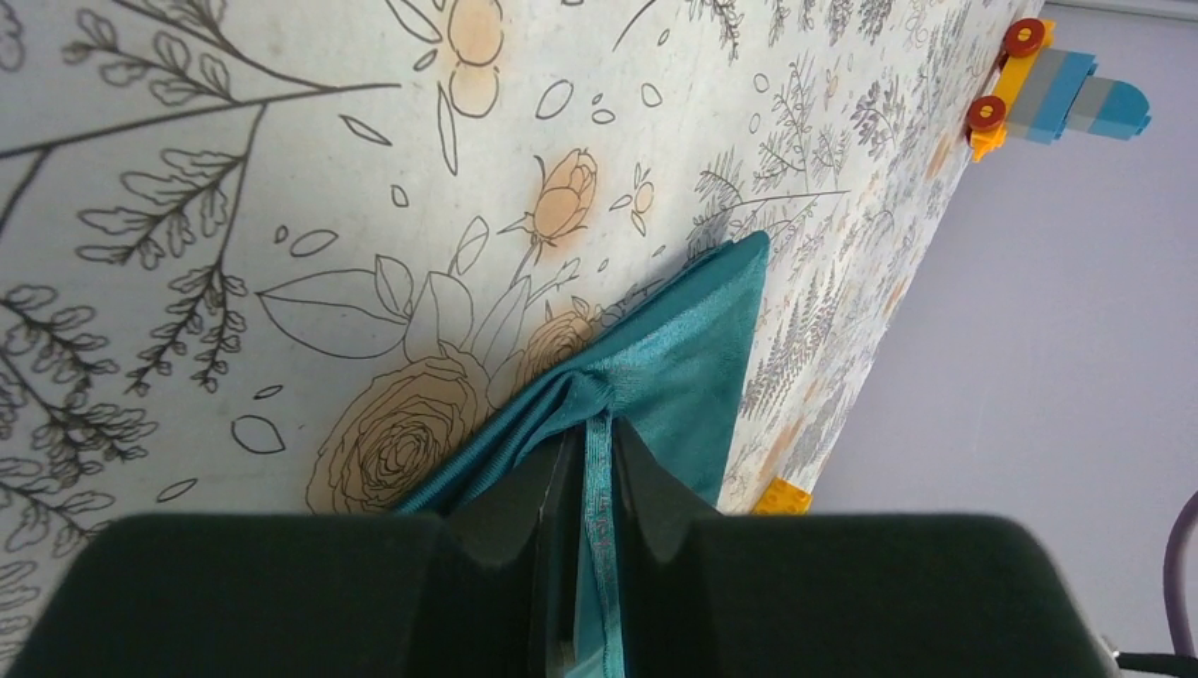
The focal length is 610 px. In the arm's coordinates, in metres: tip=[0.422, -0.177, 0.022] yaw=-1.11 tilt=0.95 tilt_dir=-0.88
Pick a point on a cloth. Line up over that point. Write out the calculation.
Cloth: pixel (351, 201)
Spot straight below the gripper: (592, 421)
Error right in the picture ≈ -0.041 m
Error up in the picture ≈ 0.072 m
Picture right, in the arm's axes = (cos(yaw), sin(yaw)) = (cos(-1.11), sin(-1.11)) = (0.445, -0.896)
Picture up, in the arm's axes = (-sin(yaw), cos(yaw)) = (0.896, 0.445)
Move = error right × picture right + error up × picture up = -0.041 × (0.445, -0.896) + 0.072 × (0.896, 0.445) = (0.046, 0.069) m
Target = tip + move = (0.422, -0.177) + (0.046, 0.069) = (0.468, -0.108) m
Length of the move = √(0.046² + 0.069²) = 0.083 m
Lined up before moving (within 0.02 m)? 0.083 ≥ 0.02, so no
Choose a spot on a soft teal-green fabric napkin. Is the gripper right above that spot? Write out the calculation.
Soft teal-green fabric napkin: pixel (654, 375)
Spot straight below the gripper: (592, 421)
Error right in the picture ≈ 0.027 m
Error up in the picture ≈ -0.004 m
Picture right, in the arm's axes = (cos(yaw), sin(yaw)) = (cos(-1.11), sin(-1.11)) = (0.445, -0.896)
Picture up, in the arm's axes = (-sin(yaw), cos(yaw)) = (0.896, 0.445)
Move = error right × picture right + error up × picture up = 0.027 × (0.445, -0.896) + (-0.004) × (0.896, 0.445) = (0.008, -0.026) m
Target = tip + move = (0.422, -0.177) + (0.008, -0.026) = (0.430, -0.203) m
Length of the move = √(0.008² + (-0.026)²) = 0.027 m
Lined up (within 0.02 m)? 0.027 ≥ 0.02, so no
